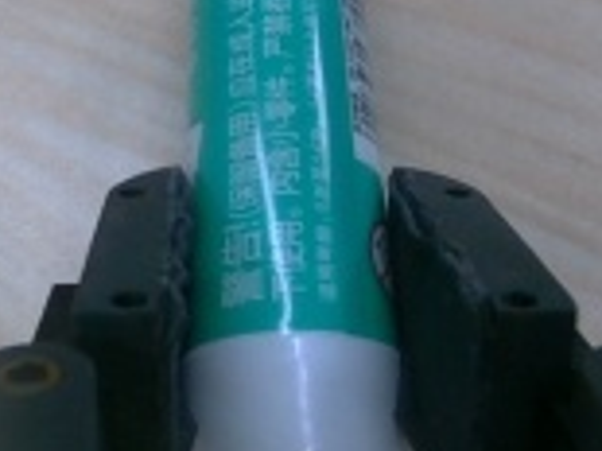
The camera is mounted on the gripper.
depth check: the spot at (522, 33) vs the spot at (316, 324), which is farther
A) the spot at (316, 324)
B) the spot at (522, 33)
B)
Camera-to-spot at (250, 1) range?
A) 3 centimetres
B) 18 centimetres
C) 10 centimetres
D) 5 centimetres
C)
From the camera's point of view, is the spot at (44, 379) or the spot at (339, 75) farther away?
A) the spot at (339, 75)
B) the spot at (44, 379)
A)
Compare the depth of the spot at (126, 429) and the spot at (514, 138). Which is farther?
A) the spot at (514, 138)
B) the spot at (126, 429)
A)
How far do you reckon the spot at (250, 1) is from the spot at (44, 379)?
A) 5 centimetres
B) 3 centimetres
A)
